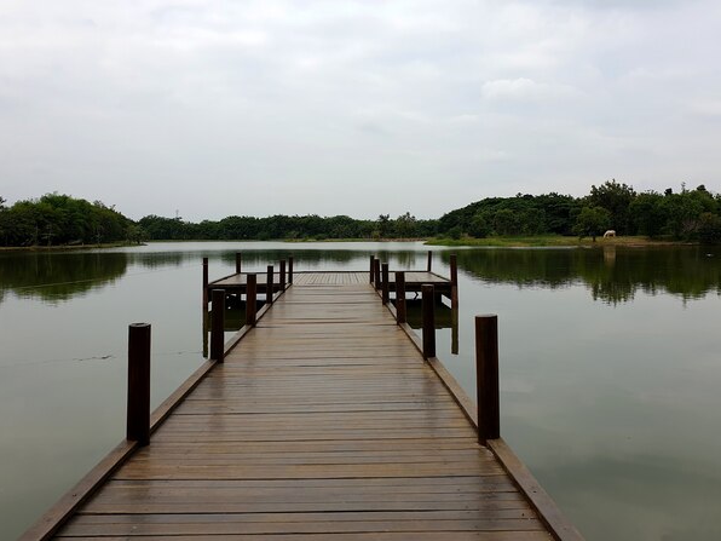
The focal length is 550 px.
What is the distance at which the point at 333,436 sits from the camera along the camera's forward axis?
12.6 ft

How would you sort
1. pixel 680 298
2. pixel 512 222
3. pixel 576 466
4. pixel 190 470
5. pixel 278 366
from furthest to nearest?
1. pixel 512 222
2. pixel 680 298
3. pixel 278 366
4. pixel 576 466
5. pixel 190 470

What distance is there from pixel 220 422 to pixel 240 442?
1.50ft

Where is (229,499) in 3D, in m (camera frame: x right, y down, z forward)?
(-0.68, 1.19, 2.87)

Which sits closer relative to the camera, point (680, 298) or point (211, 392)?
point (211, 392)

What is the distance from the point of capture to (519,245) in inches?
2396

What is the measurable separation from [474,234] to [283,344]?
69.3 meters

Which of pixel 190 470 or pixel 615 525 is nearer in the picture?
pixel 190 470

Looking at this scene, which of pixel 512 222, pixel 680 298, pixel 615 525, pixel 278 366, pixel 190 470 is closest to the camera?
pixel 190 470

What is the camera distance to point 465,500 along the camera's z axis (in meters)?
2.86

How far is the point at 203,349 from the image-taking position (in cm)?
1030

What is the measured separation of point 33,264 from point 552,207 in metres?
64.7

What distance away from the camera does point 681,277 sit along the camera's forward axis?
21577 mm

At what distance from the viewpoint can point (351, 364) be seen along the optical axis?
611 cm

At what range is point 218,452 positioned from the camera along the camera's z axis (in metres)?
3.54

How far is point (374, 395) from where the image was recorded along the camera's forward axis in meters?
4.90

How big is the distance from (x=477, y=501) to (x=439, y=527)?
35 centimetres

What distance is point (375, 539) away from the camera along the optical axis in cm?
249

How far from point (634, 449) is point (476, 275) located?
19337 mm

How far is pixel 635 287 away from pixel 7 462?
59.8 ft

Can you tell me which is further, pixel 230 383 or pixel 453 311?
pixel 453 311

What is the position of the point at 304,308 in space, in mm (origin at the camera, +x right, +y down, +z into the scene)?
(-1130, 754, 11074)

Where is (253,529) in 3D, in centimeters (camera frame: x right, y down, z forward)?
(-50, 120, 256)
